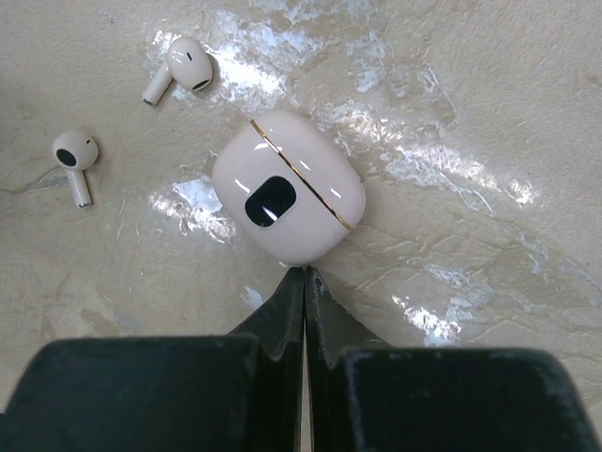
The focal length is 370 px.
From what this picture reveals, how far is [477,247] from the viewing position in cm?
14.4

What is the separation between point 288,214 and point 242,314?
0.187 ft

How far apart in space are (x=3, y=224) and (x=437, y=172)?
0.620 ft

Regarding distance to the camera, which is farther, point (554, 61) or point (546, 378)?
point (554, 61)

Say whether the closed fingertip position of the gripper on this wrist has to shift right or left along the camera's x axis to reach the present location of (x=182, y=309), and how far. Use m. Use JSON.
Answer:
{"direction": "left", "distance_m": 0.054}

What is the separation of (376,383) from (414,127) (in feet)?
0.411

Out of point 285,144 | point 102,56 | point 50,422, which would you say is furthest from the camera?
point 102,56

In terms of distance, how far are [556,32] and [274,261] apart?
0.440ft

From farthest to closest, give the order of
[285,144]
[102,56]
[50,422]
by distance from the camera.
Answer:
[102,56] > [285,144] > [50,422]

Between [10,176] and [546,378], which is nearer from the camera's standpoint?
[546,378]

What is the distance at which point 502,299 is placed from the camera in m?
0.146

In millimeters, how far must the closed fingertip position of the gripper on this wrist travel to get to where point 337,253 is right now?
16

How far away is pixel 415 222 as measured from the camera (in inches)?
5.72

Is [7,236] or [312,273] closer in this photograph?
[312,273]

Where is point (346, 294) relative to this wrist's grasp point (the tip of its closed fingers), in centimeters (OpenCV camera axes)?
(1.7, 0.8, 0.3)

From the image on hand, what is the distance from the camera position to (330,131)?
144mm

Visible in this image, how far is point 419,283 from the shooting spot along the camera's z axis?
5.85 inches

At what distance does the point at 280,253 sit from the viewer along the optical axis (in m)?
0.131

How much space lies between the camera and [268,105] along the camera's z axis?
0.475 feet

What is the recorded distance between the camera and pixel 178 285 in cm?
16.0

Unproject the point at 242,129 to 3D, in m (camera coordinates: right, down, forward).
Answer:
(-0.024, -0.037, 0.133)

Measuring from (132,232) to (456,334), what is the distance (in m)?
0.143

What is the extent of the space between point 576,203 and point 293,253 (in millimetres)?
108

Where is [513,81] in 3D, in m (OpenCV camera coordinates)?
(0.075, -0.055, 0.134)

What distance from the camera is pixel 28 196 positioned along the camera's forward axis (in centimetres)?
16.1

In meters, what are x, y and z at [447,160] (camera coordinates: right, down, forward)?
(0.053, -0.027, 0.141)

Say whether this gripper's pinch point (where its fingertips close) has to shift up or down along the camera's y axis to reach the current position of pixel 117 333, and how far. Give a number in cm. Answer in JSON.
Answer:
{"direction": "down", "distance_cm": 2.8}
